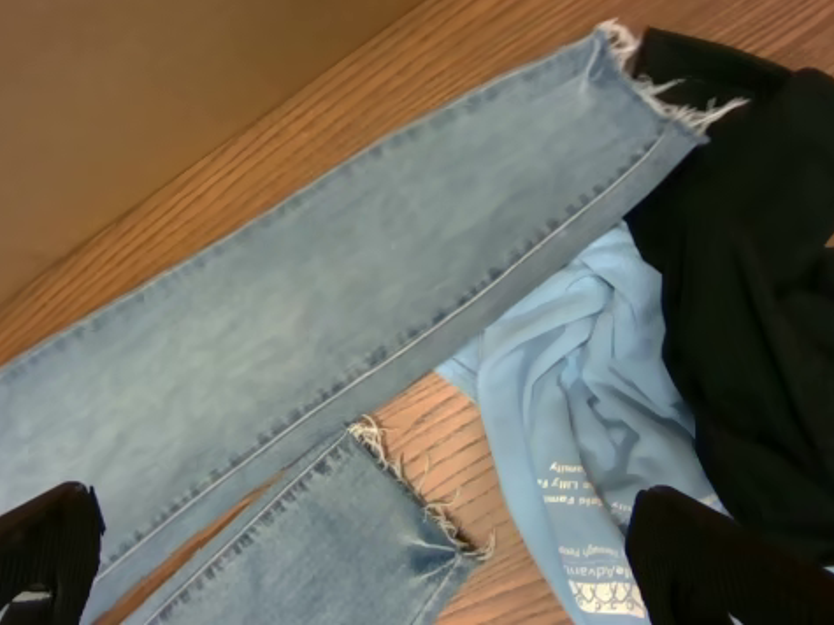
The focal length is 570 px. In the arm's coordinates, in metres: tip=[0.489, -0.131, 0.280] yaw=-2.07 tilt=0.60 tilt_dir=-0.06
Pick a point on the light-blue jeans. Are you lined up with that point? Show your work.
Light-blue jeans: pixel (195, 395)
Going straight down, the gripper lands at: (484, 408)
Error right in the image ≈ -0.218 m
Error up in the image ≈ 0.002 m
Image right, in the arm's axes = (cos(yaw), sin(yaw)) = (cos(-2.07), sin(-2.07)) = (-0.479, -0.878)
Image up, in the arm's axes = (-sin(yaw), cos(yaw)) = (0.878, -0.479)
Move = error right × image right + error up × image up = -0.218 × (-0.479, -0.878) + 0.002 × (0.878, -0.479) = (0.106, 0.190) m
New position = tip + move = (0.489, -0.131) + (0.106, 0.190) = (0.595, 0.059) m
Length of the move = √(0.106² + 0.190²) = 0.218 m
Lined up (within 0.02 m)? 0.218 ≥ 0.02, so no
